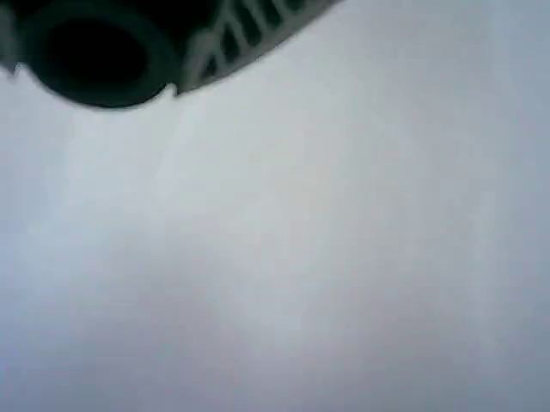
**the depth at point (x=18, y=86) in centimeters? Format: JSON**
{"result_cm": 18.1}

